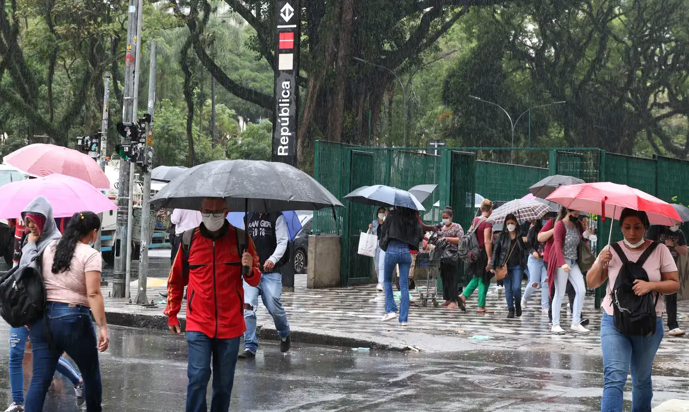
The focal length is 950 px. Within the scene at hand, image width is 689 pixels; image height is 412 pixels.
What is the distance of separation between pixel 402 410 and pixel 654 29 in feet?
123

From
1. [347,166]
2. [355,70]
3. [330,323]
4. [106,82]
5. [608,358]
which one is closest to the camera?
[608,358]

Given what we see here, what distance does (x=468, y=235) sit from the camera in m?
14.3

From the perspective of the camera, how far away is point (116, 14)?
32.3 meters

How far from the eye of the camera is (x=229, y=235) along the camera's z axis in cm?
614

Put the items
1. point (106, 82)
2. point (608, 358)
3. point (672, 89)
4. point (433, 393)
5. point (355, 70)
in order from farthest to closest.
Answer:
point (672, 89) → point (355, 70) → point (106, 82) → point (433, 393) → point (608, 358)

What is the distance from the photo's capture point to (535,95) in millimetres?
44812

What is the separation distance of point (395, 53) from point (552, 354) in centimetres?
2533

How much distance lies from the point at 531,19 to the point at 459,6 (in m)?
7.40

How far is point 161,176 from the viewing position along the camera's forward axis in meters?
23.8

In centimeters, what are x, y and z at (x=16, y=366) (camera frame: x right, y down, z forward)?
(-233, 114, 672)

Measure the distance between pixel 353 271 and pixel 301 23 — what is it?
627 inches

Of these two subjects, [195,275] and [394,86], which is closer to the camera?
[195,275]

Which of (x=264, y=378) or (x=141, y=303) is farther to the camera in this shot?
(x=141, y=303)

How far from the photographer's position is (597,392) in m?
8.15

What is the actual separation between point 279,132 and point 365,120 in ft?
38.8

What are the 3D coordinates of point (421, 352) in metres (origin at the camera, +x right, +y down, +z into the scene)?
(0.86, 1.64, 10.57)

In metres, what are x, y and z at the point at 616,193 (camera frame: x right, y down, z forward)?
(1.81, -0.08, 6.28)

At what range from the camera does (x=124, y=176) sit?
1558 centimetres

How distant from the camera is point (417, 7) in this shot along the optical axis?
3412 centimetres

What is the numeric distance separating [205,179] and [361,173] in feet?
41.7

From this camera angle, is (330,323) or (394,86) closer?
(330,323)

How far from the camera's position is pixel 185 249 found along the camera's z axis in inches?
242
